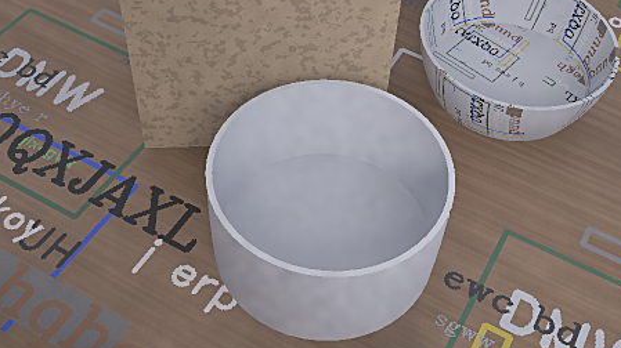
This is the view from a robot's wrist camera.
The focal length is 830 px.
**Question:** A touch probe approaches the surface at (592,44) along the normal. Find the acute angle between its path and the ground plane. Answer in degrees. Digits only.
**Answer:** 16

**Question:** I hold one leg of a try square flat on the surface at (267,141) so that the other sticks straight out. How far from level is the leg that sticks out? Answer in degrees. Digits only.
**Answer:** 1

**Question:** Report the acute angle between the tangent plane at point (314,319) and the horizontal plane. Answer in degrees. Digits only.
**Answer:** 89

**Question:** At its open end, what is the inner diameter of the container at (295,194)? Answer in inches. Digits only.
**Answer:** 3.2

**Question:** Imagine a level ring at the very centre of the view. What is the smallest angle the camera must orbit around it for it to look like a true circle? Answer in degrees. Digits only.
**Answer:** 38

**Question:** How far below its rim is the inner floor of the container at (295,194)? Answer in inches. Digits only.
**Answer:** 1.6

